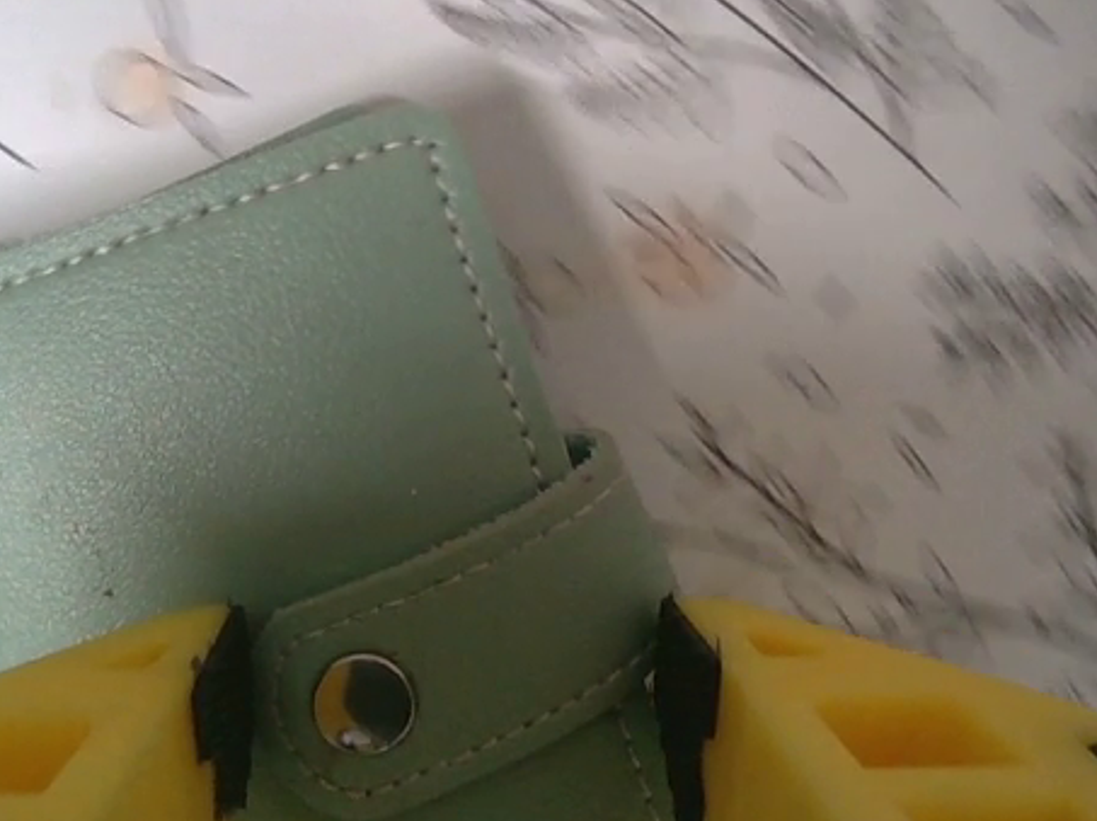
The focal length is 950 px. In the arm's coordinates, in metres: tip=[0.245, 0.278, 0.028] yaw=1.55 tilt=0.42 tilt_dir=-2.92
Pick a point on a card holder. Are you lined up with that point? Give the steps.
Card holder: pixel (173, 408)
Going straight down, the gripper lands at: (457, 645)
Offset right in the picture ≈ -0.027 m
Offset up in the picture ≈ 0.024 m
Picture right, in the arm's axes = (cos(yaw), sin(yaw)) = (cos(1.55), sin(1.55)) = (0.021, 1.000)
Picture up, in the arm's axes = (-sin(yaw), cos(yaw)) = (-1.000, 0.021)
Move = offset right × picture right + offset up × picture up = -0.027 × (0.021, 1.000) + 0.024 × (-1.000, 0.021) = (-0.025, -0.026) m
New position = tip + move = (0.245, 0.278) + (-0.025, -0.026) = (0.220, 0.252) m
Length of the move = √((-0.025)² + (-0.026)²) = 0.036 m
Lined up (within 0.02 m)? 0.036 ≥ 0.02, so no
